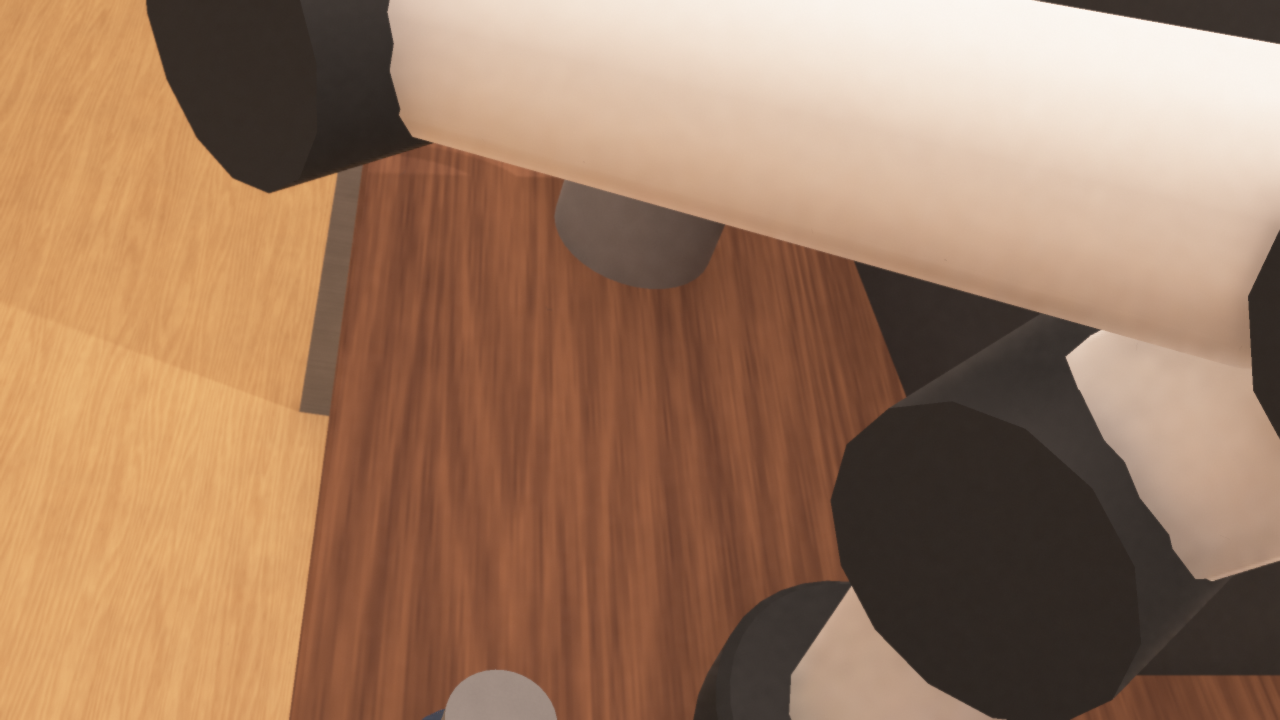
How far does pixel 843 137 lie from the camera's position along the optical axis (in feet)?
1.067

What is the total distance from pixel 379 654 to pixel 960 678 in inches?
8.46

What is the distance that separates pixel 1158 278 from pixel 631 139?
13.6cm

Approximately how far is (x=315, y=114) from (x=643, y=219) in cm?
27.6

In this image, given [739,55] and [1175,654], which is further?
[1175,654]

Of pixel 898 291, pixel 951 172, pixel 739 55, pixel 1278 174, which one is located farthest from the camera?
pixel 898 291

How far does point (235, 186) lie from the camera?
165.3cm

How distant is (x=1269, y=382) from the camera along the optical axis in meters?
0.289

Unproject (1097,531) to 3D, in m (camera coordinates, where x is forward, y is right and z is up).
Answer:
(0.334, 0.112, -0.042)

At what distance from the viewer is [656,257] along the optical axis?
658mm

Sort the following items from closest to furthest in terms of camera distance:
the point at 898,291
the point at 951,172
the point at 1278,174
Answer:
the point at 1278,174
the point at 951,172
the point at 898,291

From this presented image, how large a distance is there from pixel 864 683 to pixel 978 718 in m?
0.037

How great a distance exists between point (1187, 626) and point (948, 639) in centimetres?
22.9

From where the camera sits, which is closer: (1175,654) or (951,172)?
(951,172)

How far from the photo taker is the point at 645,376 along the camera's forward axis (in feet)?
2.067

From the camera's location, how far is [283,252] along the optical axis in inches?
62.94

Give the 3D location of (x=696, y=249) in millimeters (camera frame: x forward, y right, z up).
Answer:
(665, 28, 54)

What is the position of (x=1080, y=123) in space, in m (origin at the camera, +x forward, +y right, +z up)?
(0.300, 0.097, 0.052)

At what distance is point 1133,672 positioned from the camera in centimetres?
35.1

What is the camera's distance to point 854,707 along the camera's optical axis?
446 mm

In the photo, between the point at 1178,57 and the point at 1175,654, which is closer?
the point at 1178,57

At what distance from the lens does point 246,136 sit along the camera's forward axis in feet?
1.358

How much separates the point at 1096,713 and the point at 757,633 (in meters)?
0.167
